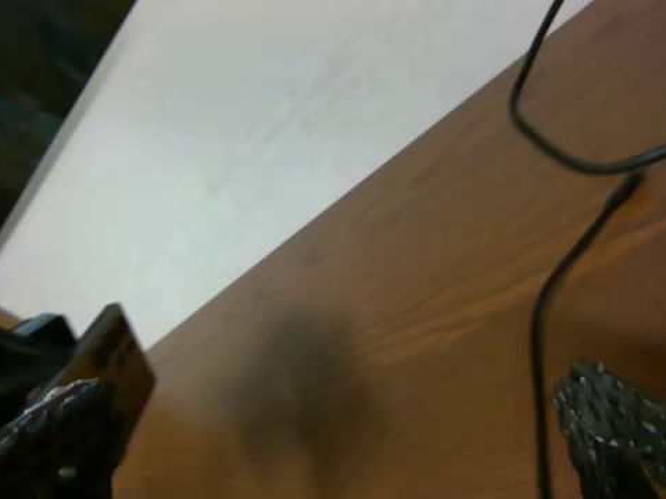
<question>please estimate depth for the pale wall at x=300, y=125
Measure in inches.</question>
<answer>I'd say 24.0 inches.</answer>
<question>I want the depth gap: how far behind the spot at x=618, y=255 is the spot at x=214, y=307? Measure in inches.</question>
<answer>It's 21.3 inches farther away.</answer>
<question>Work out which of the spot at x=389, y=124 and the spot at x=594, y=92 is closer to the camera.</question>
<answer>The spot at x=594, y=92, I think.</answer>
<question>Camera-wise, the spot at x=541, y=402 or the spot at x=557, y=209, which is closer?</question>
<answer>The spot at x=541, y=402 sits closer.</answer>
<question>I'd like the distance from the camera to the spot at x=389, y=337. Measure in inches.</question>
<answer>15.1 inches from the camera.</answer>
